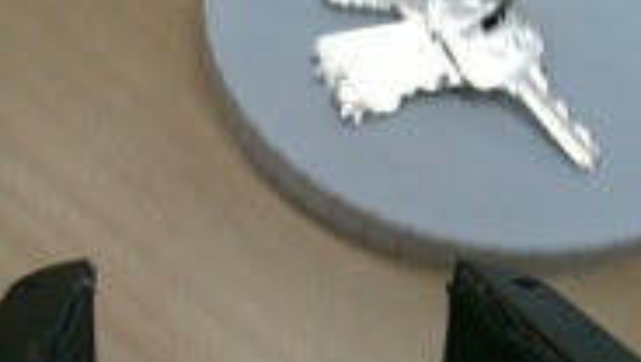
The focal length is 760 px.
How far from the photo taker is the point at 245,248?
0.204 meters

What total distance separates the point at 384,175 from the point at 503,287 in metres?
0.108

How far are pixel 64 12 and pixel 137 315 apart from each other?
0.107 m

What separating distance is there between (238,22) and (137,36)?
0.114 feet

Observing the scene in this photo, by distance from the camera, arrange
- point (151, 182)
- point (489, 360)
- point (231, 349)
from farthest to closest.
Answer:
1. point (151, 182)
2. point (231, 349)
3. point (489, 360)

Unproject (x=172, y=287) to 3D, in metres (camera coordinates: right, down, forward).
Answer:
(-0.040, 0.028, 0.197)

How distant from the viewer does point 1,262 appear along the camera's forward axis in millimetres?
197

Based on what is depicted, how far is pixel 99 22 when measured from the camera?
240 millimetres

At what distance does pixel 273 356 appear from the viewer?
190 millimetres

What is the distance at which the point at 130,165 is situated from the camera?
215mm

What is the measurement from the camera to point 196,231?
0.676ft

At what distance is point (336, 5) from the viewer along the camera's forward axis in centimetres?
23.3

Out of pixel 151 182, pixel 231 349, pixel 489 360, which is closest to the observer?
pixel 489 360

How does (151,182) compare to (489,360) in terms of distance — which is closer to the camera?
(489,360)

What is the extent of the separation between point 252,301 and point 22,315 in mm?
117

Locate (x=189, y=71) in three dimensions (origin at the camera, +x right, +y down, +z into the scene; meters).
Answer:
(-0.040, -0.033, 0.233)

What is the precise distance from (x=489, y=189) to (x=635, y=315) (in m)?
0.049

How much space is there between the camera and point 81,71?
230mm

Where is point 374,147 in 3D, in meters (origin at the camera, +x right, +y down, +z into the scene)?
(0.013, -0.008, 0.208)

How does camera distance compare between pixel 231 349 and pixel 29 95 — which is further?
pixel 29 95

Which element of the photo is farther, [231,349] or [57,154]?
[57,154]

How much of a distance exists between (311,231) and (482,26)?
0.077m

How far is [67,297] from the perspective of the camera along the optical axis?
8.7 centimetres
